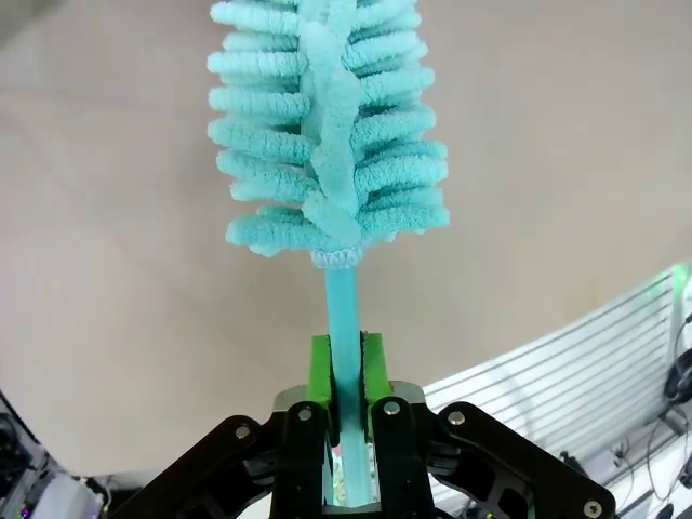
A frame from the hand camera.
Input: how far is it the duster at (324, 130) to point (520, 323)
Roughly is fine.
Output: About 0.29 meters
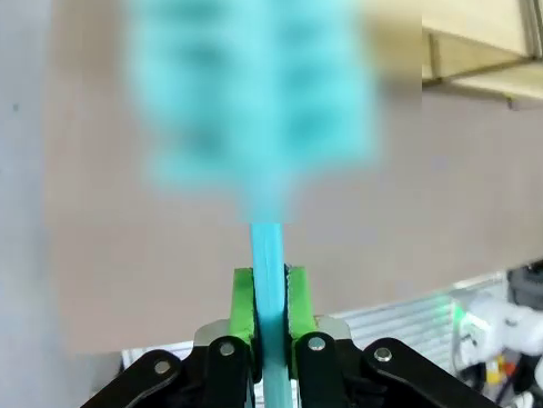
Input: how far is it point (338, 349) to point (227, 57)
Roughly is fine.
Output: About 0.08 meters
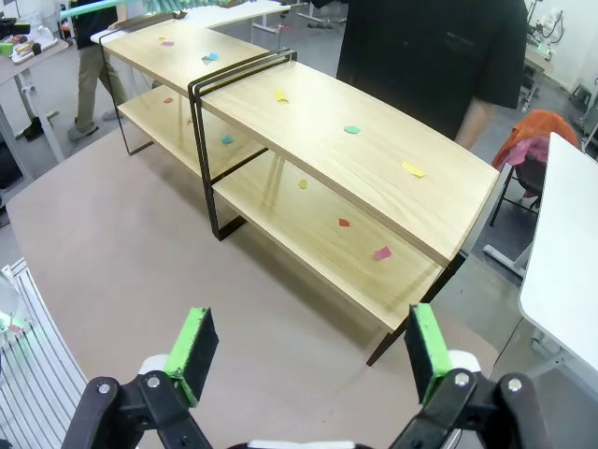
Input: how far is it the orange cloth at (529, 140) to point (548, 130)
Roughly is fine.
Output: About 0.13 meters
